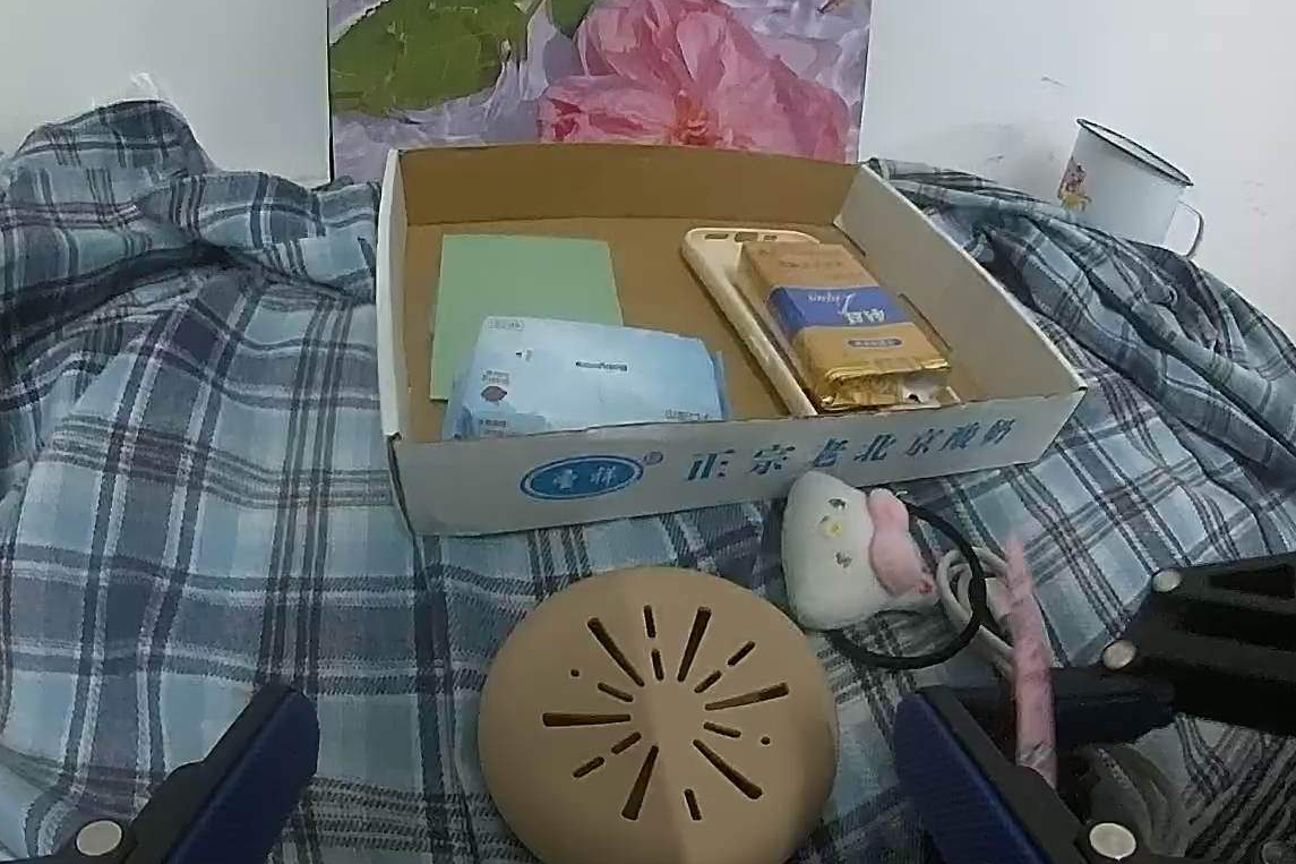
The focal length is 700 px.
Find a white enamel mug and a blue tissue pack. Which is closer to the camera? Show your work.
White enamel mug: pixel (1118, 187), depth ≈ 36.2 cm
Blue tissue pack: pixel (534, 376), depth ≈ 19.2 cm
Comparison: 19.2 < 36.2
Answer: blue tissue pack
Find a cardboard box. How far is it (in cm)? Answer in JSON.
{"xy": [635, 197], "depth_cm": 30.7}
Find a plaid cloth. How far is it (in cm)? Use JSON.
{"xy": [119, 509], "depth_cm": 17.0}
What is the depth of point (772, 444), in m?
0.182
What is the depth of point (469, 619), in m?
0.171
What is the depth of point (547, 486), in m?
0.177
